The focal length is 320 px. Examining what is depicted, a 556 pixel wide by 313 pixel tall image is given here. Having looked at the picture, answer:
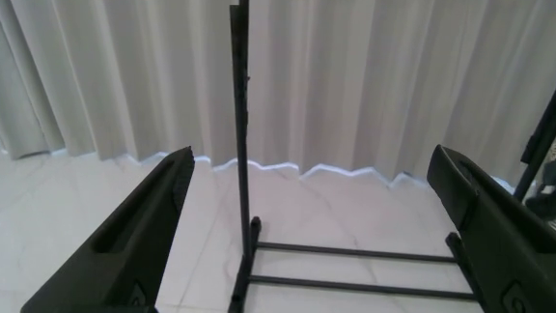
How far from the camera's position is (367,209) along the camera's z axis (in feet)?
4.18

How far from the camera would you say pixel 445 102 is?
1.27 metres

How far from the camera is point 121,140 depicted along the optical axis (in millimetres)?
1523

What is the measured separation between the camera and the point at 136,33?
1312 millimetres

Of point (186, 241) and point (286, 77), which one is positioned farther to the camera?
point (286, 77)

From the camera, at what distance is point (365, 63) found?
125.3 cm

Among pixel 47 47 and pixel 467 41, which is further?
pixel 47 47

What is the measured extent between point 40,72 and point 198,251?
1.08 m

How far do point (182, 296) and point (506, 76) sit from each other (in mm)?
1424

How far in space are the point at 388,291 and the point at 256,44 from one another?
3.360 feet

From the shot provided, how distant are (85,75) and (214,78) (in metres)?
0.56

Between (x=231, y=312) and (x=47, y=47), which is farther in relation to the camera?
(x=47, y=47)

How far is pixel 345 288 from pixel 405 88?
0.83m

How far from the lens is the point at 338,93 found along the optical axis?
1359 mm

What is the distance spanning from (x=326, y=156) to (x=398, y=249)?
1.897 feet

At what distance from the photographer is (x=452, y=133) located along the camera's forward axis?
1.36 m

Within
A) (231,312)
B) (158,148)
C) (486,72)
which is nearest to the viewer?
(231,312)

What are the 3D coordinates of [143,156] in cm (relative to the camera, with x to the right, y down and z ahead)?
(-64.6, 0.4, 151.9)

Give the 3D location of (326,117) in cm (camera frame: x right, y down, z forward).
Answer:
(22.4, -17.6, 142.0)

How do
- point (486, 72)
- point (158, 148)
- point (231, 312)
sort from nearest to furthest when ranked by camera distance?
1. point (231, 312)
2. point (486, 72)
3. point (158, 148)

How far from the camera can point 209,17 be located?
1.25 meters

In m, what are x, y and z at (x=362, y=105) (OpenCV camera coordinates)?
(0.367, -0.217, 1.342)

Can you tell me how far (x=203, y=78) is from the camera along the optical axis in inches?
53.47
